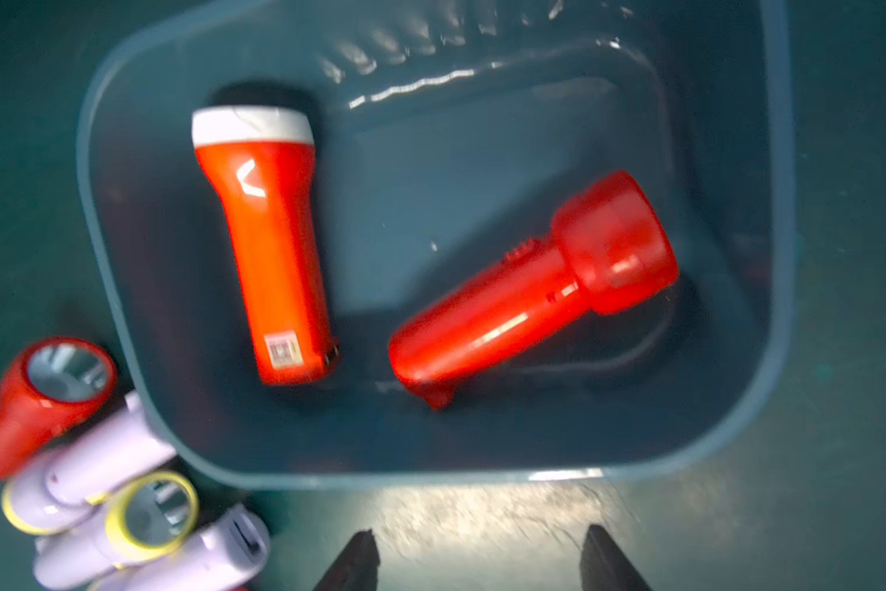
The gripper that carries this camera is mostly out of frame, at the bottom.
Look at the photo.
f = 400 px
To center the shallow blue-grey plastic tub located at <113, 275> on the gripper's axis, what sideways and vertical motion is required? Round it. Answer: Just 14 centimeters left and 4 centimeters up.
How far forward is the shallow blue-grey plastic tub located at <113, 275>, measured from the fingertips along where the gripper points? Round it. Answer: 9 centimeters or so.
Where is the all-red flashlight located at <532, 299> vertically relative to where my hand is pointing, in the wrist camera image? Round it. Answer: Shift 3 centimeters up to line up.
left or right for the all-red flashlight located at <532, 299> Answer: Pretty sure it's right.
